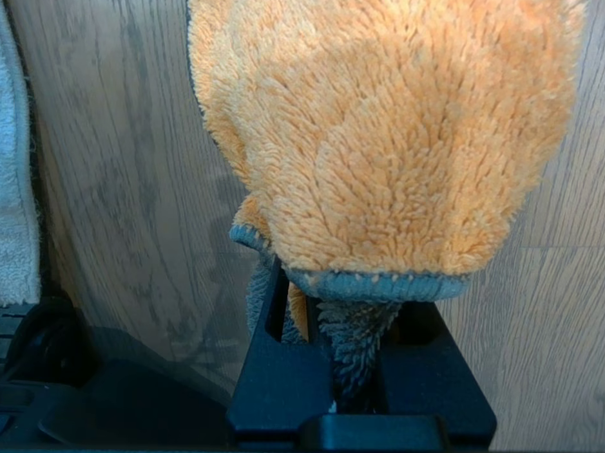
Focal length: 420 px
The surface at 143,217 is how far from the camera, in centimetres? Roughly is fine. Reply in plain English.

In this image, the depth of the surface at 143,217 is roughly 47 centimetres.

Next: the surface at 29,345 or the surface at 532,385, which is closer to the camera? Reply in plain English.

Of the surface at 29,345 and the surface at 532,385, nearest the camera position is the surface at 29,345.

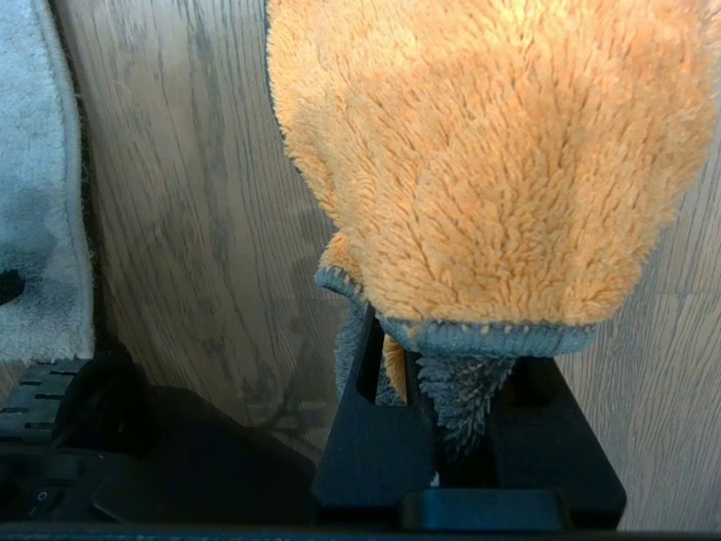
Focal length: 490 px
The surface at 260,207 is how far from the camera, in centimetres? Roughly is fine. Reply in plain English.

In this image, the depth of the surface at 260,207 is roughly 46 centimetres.

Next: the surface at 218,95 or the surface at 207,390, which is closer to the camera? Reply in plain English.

Of the surface at 218,95 and the surface at 207,390, nearest the camera position is the surface at 218,95.

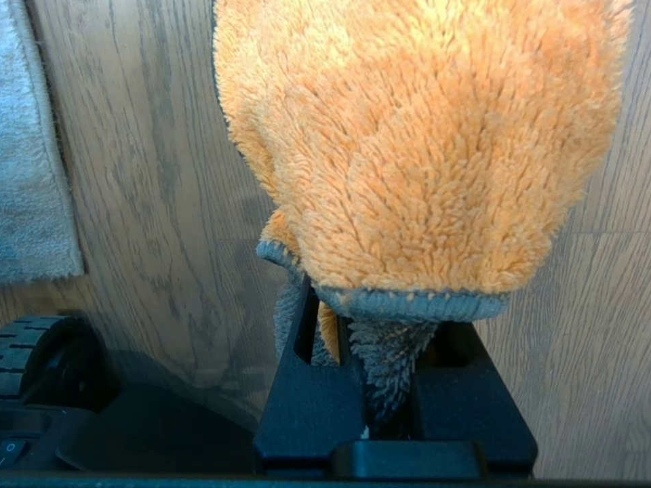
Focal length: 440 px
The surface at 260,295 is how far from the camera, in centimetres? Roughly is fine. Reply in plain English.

In this image, the depth of the surface at 260,295 is roughly 50 centimetres.

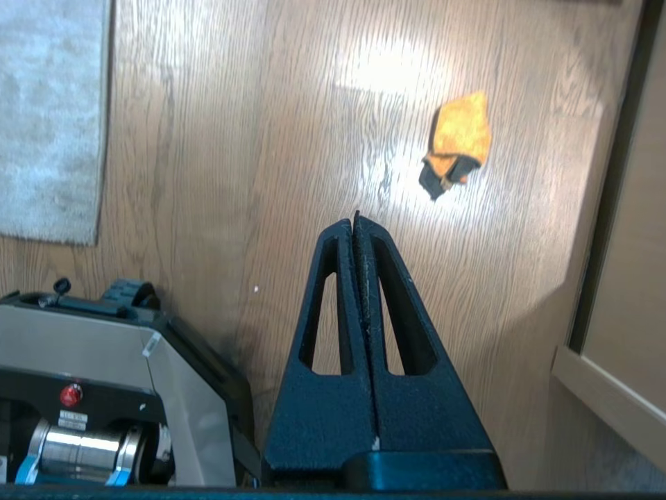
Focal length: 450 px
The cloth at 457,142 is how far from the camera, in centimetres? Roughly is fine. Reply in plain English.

In this image, the depth of the cloth at 457,142 is roughly 77 centimetres.

